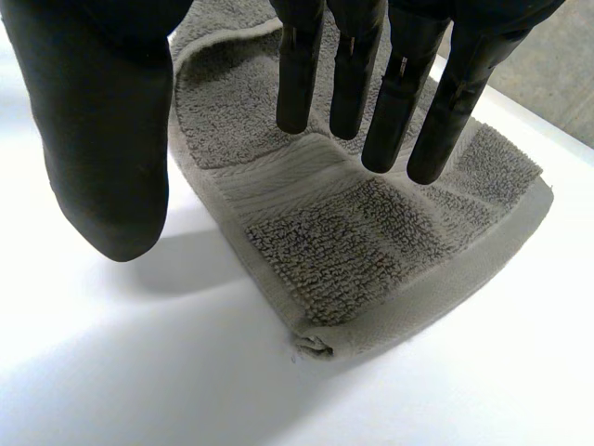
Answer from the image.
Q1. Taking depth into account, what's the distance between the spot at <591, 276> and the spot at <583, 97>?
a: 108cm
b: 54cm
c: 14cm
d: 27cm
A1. b

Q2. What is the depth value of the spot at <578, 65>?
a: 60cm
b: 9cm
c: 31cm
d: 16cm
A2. a

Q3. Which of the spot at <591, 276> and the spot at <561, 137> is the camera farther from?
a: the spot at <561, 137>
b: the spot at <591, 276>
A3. a

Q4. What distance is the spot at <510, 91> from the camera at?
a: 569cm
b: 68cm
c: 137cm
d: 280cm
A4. b

